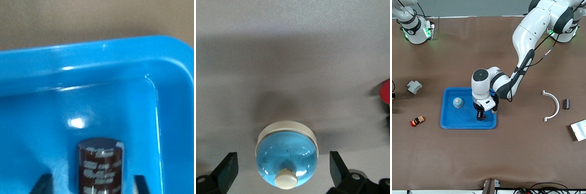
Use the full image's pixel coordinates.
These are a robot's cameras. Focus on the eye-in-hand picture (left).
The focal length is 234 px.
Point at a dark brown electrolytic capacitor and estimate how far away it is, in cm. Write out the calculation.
Position in the image: (100, 181)
Edge pixels: (78, 180), (121, 180)
Apparent size = 121 - 78 = 43 px
Actual size ≈ 2.7 cm
Distance from the camera = focal length * actual size / apparent size = 234 * 2.7 / 43 = 14.7 cm
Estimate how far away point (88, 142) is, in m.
0.149
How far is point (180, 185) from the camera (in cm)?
16.8
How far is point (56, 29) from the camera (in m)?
0.142
